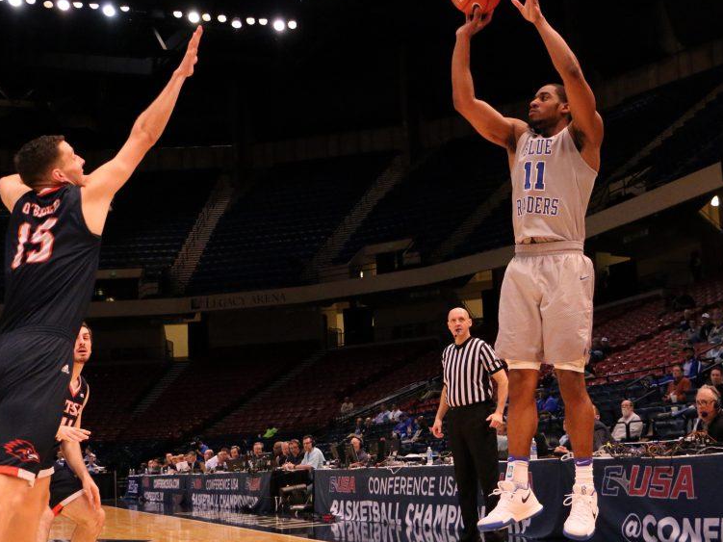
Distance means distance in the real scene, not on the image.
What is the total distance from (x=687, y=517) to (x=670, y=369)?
8.34 metres

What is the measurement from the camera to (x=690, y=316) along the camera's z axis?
18522 millimetres

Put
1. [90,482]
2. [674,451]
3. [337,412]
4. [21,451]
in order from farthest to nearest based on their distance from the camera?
[337,412] → [674,451] → [90,482] → [21,451]

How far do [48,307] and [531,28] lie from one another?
27741mm

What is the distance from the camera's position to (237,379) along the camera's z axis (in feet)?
105

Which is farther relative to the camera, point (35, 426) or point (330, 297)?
point (330, 297)

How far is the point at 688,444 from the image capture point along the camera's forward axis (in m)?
6.90

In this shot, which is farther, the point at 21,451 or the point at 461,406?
the point at 461,406

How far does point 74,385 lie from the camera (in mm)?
5371

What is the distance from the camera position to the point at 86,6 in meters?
23.3

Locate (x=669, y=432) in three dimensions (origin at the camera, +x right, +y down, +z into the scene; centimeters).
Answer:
(376, 198, 1080)

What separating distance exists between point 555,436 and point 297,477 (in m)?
4.23

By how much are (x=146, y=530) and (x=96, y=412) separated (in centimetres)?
1974

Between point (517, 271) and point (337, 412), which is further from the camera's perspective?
point (337, 412)

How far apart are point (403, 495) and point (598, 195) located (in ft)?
50.8

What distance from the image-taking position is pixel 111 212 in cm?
3388

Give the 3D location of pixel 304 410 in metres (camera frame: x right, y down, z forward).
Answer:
(-1.71, 4.24, 27.51)

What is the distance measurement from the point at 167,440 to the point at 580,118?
26.3 metres

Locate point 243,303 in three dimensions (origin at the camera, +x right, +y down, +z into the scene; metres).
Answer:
(-3.94, 1.10, 30.43)

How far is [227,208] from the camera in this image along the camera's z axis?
113 ft

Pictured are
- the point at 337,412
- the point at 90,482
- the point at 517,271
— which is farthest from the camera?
the point at 337,412

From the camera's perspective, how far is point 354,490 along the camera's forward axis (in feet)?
37.6

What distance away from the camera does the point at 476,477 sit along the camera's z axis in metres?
7.78
